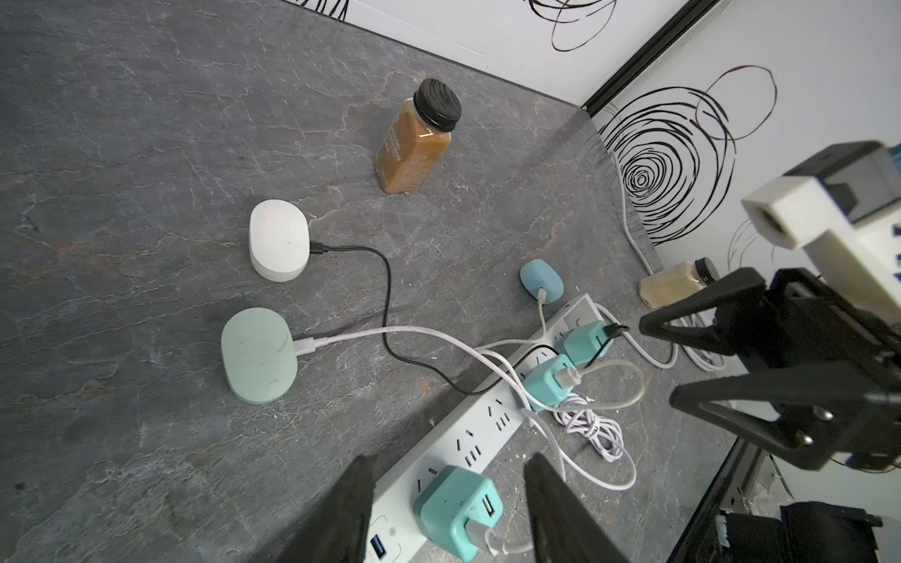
Q1. How far past the fingertips, in the pointing direction, is the white oval headset case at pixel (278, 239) in cm? Round it.
A1. about 16 cm

Q2. Side offset from my fingertips to the white oval headset case in cm? Round it.
A2. 13 cm to the left

